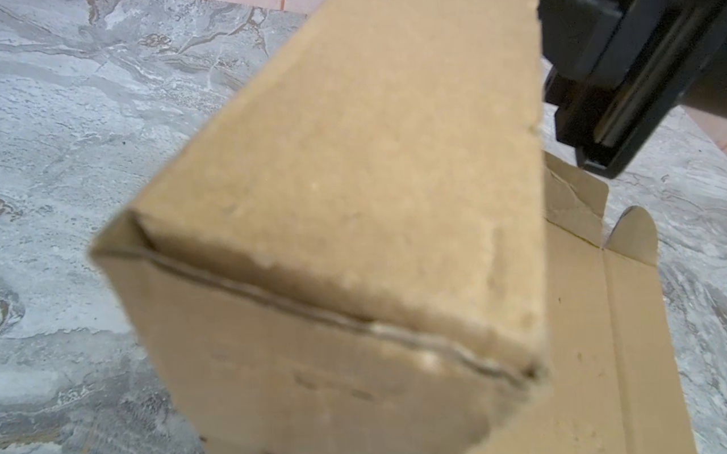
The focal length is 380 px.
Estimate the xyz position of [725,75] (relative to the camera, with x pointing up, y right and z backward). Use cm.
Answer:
(4.2, 10.8, -12.6)

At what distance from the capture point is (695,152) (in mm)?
537

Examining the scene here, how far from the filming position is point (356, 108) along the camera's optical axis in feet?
0.214

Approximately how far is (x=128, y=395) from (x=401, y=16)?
186 mm

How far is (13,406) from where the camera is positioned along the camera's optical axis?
0.151 meters

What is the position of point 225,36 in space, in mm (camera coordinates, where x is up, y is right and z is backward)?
(158, -125, -348)

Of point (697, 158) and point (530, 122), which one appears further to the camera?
point (697, 158)

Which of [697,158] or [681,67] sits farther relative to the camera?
[697,158]

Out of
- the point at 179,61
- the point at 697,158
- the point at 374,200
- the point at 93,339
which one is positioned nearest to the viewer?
the point at 374,200

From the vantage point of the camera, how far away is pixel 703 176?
507 mm

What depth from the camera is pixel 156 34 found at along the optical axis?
1.046 feet

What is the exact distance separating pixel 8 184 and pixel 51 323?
0.088 m

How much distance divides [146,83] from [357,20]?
0.262 meters

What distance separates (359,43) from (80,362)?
18.7 cm

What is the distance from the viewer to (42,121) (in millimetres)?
236

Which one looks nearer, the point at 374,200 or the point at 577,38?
the point at 374,200

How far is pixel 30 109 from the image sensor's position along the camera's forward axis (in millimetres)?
238

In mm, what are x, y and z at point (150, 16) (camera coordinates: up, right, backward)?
(167, -183, -329)

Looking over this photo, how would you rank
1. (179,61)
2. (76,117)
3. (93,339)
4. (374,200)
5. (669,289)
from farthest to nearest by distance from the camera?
1. (669,289)
2. (179,61)
3. (76,117)
4. (93,339)
5. (374,200)

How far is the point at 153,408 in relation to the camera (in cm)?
16.9

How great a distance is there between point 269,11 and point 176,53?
12.1cm

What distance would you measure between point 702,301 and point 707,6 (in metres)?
0.343

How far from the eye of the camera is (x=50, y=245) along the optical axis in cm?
19.5
